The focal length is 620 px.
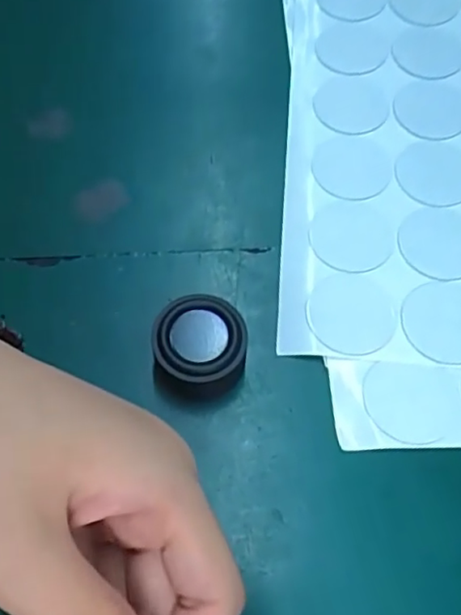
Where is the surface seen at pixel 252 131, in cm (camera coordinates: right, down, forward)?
(1.0, -9.3, 32.9)

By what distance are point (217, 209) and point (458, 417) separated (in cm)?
14.4

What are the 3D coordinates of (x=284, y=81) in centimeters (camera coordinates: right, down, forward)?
(2.8, -12.3, 34.0)

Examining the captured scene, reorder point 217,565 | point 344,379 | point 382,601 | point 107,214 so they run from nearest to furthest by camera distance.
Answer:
point 217,565 < point 382,601 < point 344,379 < point 107,214

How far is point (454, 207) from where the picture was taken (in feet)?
1.01

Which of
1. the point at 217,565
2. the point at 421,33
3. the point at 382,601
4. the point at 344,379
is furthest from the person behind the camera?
the point at 421,33

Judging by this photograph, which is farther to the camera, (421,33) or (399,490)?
(421,33)

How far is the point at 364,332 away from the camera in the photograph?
278 mm

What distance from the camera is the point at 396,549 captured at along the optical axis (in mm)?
243

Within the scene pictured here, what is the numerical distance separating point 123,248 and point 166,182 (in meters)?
0.05

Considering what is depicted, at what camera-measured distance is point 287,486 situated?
25.3 cm

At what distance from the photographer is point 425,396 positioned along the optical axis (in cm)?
26.7

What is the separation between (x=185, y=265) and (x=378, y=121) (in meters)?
0.12

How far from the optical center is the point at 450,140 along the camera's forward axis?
32.4cm

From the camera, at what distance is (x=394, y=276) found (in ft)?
0.95

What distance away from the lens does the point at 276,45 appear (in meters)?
0.35

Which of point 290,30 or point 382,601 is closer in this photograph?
point 382,601

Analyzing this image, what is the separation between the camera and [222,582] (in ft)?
0.52

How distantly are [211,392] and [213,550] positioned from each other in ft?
0.38

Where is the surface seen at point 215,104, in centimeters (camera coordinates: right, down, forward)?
(-0.9, -11.2, 34.2)

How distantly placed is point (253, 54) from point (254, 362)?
18.5 centimetres

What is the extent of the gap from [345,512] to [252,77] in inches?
9.17

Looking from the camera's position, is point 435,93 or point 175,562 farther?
point 435,93
